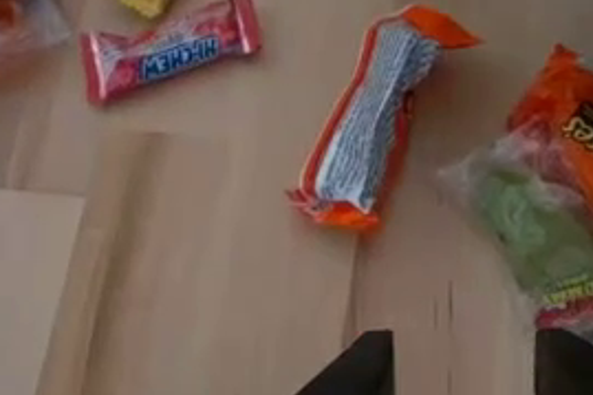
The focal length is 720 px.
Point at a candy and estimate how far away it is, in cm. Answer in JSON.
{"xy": [206, 36], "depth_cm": 24.0}
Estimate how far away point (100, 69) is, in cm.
24.2
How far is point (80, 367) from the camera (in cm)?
22.1
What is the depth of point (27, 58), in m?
0.25
